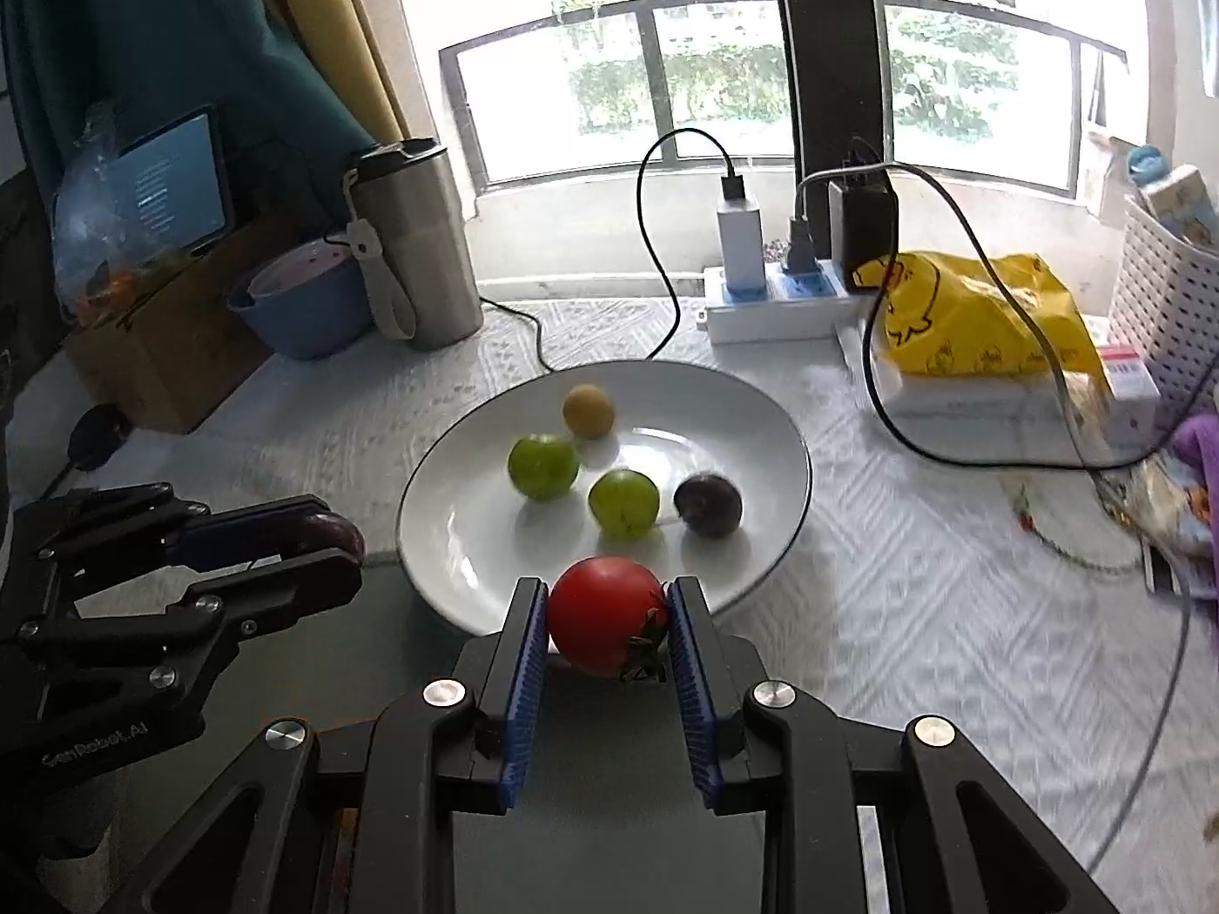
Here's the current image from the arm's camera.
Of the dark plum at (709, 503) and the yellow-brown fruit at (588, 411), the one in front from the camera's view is the dark plum.
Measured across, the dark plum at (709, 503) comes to 1.1 in.
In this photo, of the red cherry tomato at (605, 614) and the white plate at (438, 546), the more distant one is the white plate.
